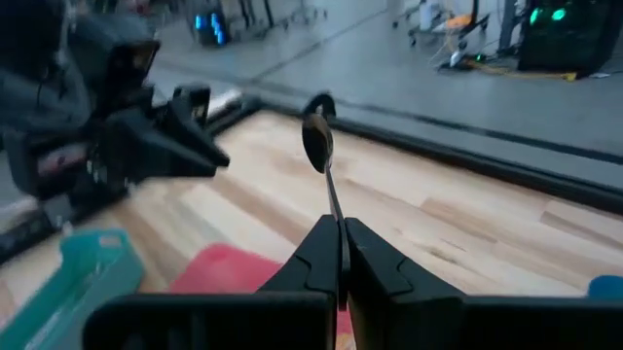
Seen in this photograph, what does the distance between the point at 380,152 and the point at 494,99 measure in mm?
2195

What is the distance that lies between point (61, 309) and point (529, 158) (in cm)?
201.2

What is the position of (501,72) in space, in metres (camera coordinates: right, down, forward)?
(1.543, -0.850, 2.559)

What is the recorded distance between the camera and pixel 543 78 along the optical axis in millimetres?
2349

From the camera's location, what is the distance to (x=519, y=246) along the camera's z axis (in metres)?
0.326

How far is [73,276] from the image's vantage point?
15.14 inches

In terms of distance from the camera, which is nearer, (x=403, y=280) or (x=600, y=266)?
(x=403, y=280)

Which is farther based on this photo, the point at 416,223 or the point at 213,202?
the point at 213,202

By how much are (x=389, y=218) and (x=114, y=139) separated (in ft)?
0.983

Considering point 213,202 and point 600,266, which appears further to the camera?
point 213,202

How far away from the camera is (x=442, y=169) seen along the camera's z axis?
440 mm

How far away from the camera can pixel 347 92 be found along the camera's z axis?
2.830 m

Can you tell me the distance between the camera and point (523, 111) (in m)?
2.079

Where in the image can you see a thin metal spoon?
(321, 160)

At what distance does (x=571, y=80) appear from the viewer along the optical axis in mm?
2242

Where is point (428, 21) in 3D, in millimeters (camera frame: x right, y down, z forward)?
(1208, -1606, 3263)

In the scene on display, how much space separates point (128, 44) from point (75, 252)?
29.1cm

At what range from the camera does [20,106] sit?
0.260m
